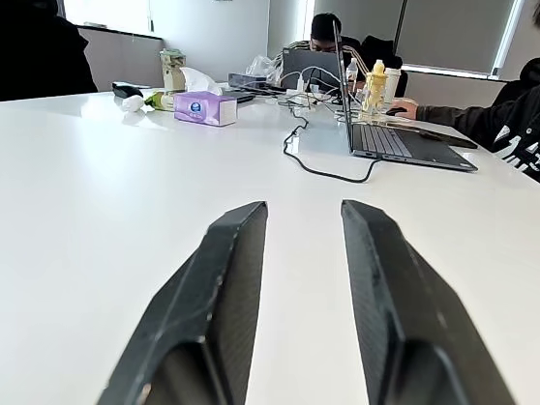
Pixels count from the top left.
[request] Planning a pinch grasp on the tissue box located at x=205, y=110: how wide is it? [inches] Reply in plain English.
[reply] The tissue box located at x=205, y=110 measures 3.2 inches across.
